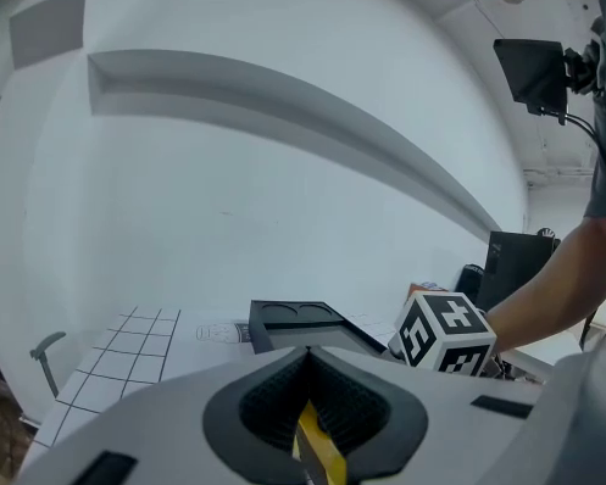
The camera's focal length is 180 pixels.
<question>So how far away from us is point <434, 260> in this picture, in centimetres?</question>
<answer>104.4</answer>
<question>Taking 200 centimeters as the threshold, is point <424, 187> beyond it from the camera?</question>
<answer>Nope.</answer>
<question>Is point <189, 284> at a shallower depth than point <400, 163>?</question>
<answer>Yep.</answer>
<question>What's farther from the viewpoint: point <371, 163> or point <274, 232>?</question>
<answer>point <371, 163></answer>
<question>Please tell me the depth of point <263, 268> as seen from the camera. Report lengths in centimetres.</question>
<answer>64.6</answer>
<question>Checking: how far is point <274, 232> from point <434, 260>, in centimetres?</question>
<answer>104.8</answer>
